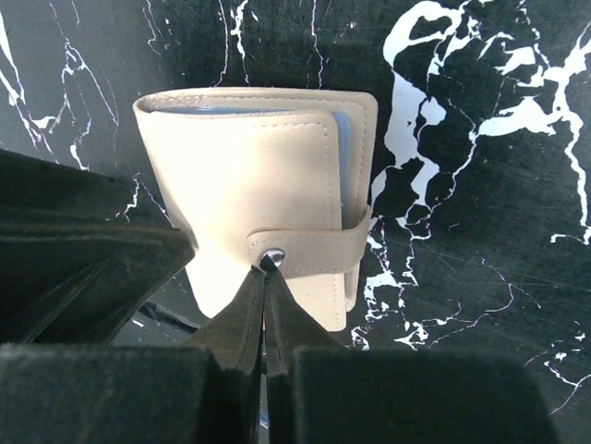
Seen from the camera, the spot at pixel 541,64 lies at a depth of 10.9 centimetres.
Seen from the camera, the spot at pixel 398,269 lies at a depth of 17.0 centimetres.
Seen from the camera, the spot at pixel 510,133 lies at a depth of 12.2 centimetres.
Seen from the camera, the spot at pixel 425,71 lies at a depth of 12.1 centimetres.
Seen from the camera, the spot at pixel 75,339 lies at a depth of 12.3 centimetres.
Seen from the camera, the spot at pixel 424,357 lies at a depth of 3.4 centimetres.
